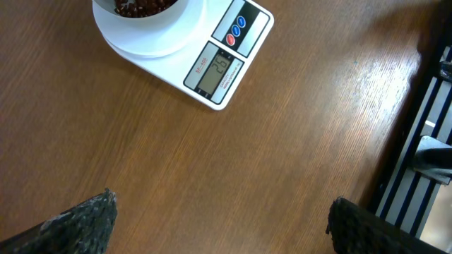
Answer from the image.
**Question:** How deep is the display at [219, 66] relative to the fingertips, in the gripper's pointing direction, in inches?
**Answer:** I'd say 9.2 inches.

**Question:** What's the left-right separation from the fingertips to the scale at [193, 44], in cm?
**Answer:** 4.2 centimetres to the left.

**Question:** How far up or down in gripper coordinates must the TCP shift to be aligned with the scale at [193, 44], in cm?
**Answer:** The gripper should go 3.8 centimetres up.

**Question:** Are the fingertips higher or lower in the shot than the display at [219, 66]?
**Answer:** The fingertips are lower in the shot.

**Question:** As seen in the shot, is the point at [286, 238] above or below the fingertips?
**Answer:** The point at [286, 238] appears below the fingertips in the shot.

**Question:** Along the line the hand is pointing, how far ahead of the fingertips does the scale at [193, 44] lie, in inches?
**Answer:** That'd be 9.6 inches.

